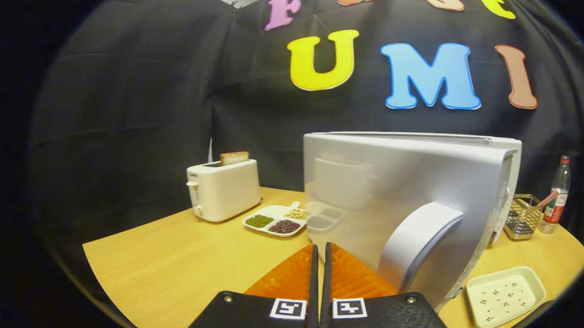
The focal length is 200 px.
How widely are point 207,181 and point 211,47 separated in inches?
37.76

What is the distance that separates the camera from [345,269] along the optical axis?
4.08 inches

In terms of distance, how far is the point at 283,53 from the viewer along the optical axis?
0.78 m

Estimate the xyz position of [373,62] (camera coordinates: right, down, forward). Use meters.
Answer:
(0.279, -0.423, 0.605)

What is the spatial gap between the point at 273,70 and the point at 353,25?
0.42m

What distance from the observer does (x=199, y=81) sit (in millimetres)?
913

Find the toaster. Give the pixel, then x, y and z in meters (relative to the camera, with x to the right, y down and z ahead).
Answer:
(224, 190), at (-0.180, 0.077, 0.513)

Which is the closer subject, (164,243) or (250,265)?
(250,265)

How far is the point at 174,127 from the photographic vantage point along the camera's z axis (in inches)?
33.46

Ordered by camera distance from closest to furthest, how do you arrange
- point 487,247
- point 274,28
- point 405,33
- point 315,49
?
point 487,247
point 405,33
point 315,49
point 274,28

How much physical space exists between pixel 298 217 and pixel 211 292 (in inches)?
12.32

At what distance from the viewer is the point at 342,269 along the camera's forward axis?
4.09 inches

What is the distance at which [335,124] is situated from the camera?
2.300 ft

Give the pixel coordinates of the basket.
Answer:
[522, 217]

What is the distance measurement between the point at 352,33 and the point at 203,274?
97.3 centimetres

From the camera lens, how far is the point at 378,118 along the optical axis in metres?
0.62

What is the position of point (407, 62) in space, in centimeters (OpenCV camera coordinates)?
(38.4, -41.2, 54.1)

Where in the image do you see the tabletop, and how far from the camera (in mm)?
(171, 268), 292 mm

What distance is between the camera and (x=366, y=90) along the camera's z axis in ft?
2.07

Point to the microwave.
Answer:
(413,195)

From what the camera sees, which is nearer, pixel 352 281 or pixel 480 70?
pixel 352 281
